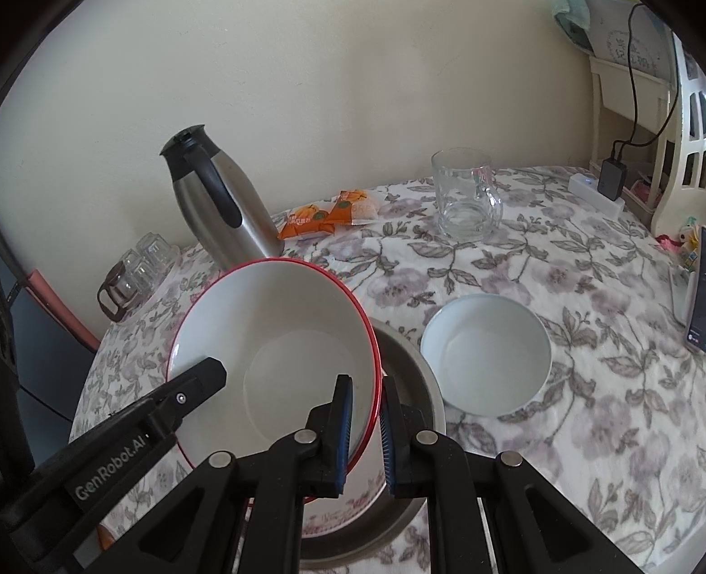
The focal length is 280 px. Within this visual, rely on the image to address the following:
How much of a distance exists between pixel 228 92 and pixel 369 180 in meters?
0.36

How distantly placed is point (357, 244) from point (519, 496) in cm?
38.1

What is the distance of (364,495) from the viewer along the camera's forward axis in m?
0.15

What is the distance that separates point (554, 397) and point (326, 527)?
8.82 inches

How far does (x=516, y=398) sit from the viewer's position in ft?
0.59

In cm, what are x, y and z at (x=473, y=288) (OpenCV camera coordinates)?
(14.1, 0.0, 30.7)

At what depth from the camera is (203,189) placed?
1.139 ft

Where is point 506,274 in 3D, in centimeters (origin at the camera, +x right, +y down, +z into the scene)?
(18.7, -1.8, 30.3)

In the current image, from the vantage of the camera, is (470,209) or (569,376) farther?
(470,209)

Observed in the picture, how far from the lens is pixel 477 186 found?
297 mm

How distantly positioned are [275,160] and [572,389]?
2.048 feet

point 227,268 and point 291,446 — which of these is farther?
point 227,268

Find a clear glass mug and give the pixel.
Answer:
(467, 195)

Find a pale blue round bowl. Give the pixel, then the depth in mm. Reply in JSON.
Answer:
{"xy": [487, 353], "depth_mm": 228}

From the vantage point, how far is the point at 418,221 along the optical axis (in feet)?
1.34

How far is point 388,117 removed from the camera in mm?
468

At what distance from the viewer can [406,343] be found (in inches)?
8.62

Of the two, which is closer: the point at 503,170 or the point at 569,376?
the point at 569,376

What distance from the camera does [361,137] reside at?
0.50 meters
